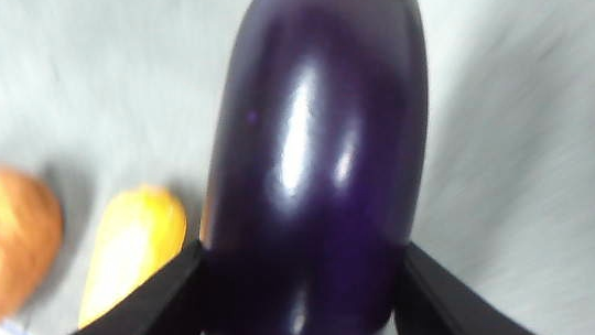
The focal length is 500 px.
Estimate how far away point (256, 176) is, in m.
0.089
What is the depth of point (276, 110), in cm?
8.7
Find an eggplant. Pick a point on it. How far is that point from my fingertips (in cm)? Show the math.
Where the fingertips would meet: at (301, 252), depth ≈ 12.3 cm
Eggplant: at (316, 164), depth ≈ 8.5 cm
Ahead = object depth − fingertip depth = 8.5 − 12.3 = -3.8 cm
Right of the fingertips ≈ 0.2 cm
Down from the fingertips ≈ -2.4 cm
Total distance = √(ahead² + right² + down²) = √((-3.8)² + 0.2² + (-2.4)²) = 4.5 cm
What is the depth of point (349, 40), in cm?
8.7
